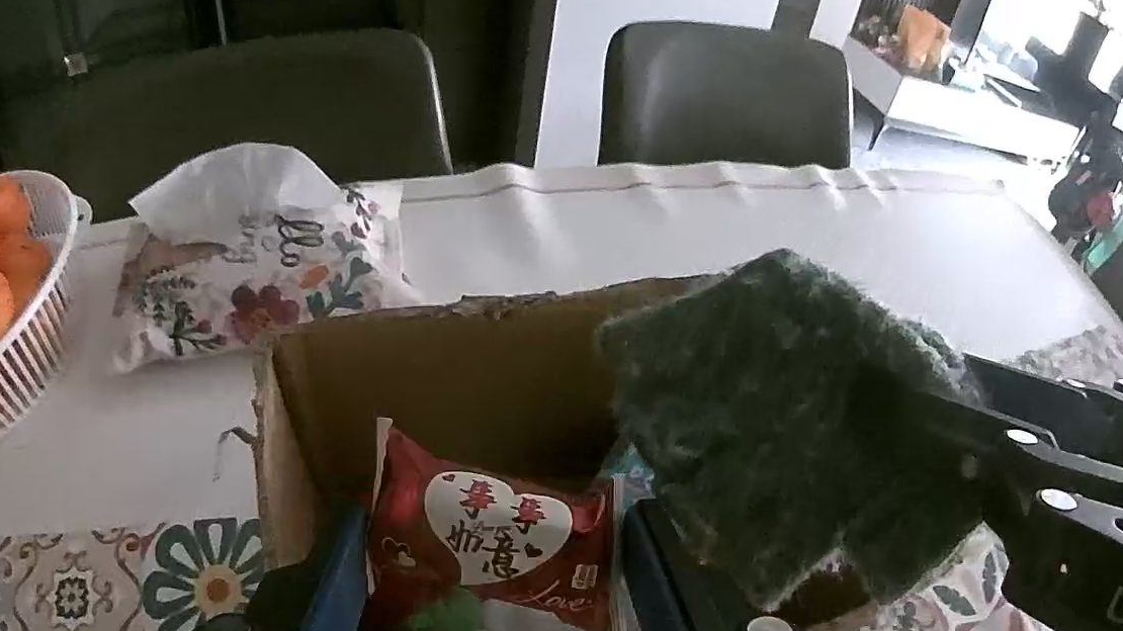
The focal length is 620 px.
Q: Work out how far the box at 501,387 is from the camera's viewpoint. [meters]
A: I'd say 0.263 m.
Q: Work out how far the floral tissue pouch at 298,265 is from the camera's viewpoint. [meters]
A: I'd say 0.372 m.
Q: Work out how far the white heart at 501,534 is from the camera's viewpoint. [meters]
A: I'd say 0.109 m.
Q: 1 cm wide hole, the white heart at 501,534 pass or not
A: no
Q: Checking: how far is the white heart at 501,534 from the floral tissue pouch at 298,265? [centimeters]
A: About 30.4 cm, straight-line.
